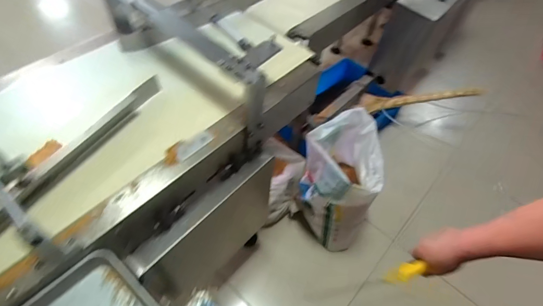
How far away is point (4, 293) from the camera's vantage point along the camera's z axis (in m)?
0.464

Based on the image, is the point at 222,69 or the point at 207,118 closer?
the point at 222,69

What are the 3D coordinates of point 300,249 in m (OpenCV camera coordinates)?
(0.116, 0.381, 1.256)

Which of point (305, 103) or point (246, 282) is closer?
point (305, 103)

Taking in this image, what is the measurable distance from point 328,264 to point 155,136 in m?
0.847

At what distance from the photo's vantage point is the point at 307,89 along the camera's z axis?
872 mm

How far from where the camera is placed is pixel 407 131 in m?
1.711

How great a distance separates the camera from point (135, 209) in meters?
0.568

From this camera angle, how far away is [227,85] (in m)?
0.710

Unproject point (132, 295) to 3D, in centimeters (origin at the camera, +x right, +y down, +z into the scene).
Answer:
(-23.0, 23.5, 52.6)

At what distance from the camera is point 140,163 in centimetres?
73.3

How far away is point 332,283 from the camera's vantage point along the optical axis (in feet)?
3.995

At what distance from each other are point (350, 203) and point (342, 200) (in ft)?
0.109

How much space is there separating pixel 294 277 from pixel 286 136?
0.590 metres

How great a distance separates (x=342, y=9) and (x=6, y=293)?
1.061m

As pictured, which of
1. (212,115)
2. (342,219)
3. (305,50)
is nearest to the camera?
(212,115)

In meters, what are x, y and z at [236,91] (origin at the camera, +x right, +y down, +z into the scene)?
(-0.077, -0.134, 0.698)

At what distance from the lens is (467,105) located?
1838 millimetres

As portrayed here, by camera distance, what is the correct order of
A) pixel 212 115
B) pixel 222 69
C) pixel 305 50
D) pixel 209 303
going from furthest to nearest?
pixel 305 50
pixel 212 115
pixel 222 69
pixel 209 303

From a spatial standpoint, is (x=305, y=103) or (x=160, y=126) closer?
(x=160, y=126)

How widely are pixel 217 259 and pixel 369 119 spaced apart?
73.0cm

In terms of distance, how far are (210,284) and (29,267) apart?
0.721m

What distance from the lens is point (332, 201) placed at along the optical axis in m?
1.003
